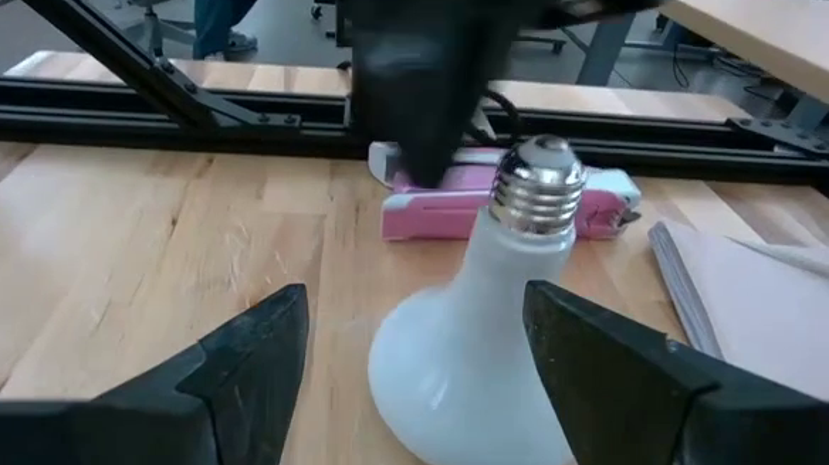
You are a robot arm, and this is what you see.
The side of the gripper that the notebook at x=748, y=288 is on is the right.
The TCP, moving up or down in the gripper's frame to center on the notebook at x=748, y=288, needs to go 7.0 cm down.
